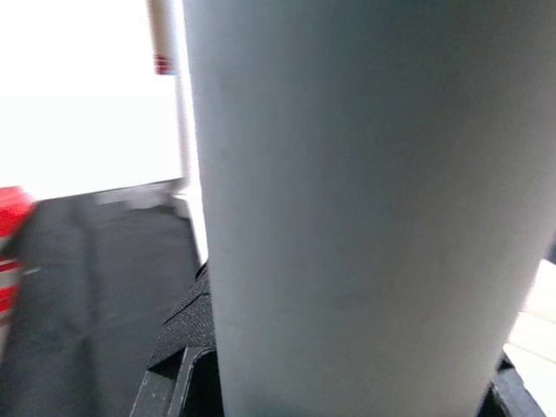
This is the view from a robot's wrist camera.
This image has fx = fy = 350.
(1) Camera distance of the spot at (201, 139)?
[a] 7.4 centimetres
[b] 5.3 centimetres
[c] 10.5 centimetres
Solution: b
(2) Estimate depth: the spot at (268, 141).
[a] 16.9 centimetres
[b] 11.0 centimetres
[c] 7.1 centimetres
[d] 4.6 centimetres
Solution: d
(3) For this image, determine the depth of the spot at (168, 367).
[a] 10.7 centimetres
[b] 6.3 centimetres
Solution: b
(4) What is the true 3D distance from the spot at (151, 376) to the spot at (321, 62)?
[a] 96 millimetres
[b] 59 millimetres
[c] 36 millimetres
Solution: b
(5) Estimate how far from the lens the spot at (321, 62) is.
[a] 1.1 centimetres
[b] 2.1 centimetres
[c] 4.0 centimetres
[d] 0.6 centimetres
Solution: c
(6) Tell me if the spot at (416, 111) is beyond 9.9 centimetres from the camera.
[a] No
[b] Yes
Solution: a
